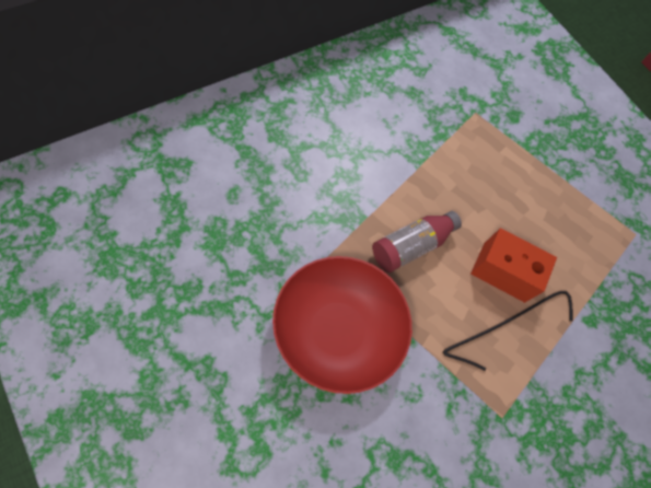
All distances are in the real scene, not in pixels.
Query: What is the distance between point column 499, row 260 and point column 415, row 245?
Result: 11.9 cm.
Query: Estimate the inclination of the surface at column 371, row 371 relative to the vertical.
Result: 48°.
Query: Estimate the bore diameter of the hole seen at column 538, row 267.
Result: 1.9 cm.
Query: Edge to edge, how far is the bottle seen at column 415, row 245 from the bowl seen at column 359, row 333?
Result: 1.9 cm.
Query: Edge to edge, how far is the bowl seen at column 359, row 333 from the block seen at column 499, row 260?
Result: 13.0 cm.
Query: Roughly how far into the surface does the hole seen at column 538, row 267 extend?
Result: 2.0 cm.
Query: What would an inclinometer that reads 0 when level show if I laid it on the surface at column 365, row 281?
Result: 45°.
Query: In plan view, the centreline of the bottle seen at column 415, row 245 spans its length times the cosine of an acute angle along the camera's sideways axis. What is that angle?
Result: 31°.
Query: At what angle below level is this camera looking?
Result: 65°.
